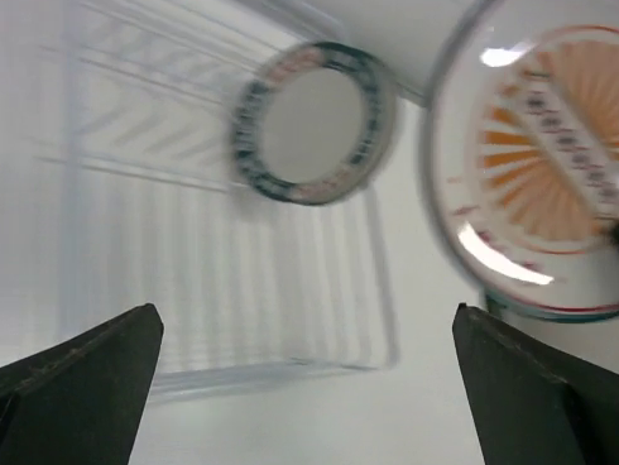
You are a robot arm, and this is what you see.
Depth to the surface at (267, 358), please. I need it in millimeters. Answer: 525
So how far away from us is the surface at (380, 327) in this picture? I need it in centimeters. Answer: 66.6
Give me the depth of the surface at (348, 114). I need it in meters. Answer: 0.521
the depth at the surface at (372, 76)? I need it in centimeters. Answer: 51.4
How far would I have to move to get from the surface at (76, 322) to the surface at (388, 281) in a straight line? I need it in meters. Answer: 0.427
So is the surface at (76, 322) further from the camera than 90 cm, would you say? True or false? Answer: false
